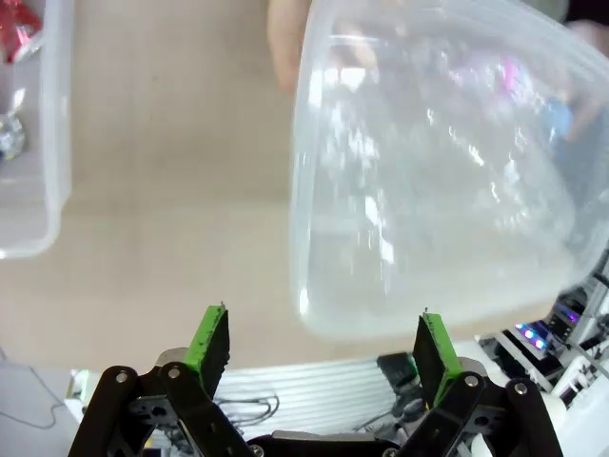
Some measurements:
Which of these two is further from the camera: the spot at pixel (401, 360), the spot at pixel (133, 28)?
the spot at pixel (401, 360)
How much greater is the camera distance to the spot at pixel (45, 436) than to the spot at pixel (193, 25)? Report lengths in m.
approx. 1.296 meters
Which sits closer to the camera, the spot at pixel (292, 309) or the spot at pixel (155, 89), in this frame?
the spot at pixel (155, 89)
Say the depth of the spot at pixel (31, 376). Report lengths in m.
approx. 1.387 meters
